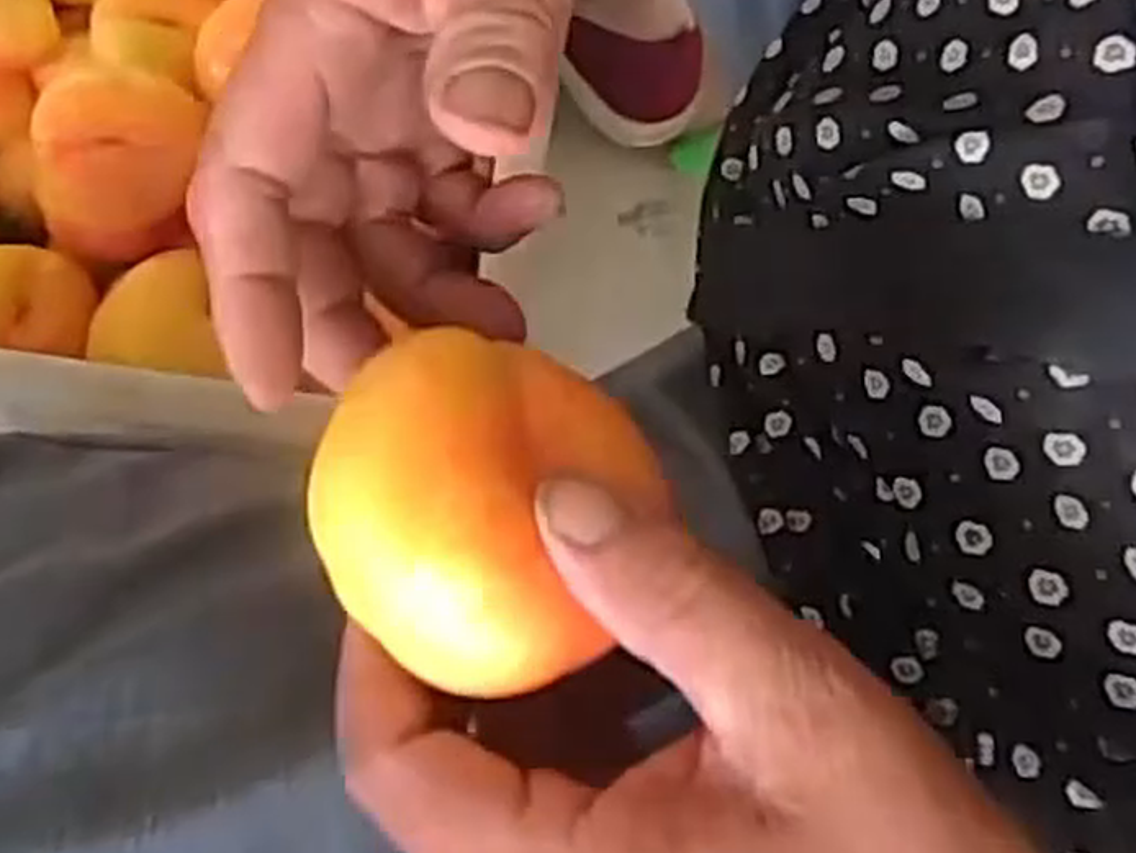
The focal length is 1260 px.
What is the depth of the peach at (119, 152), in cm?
53.2
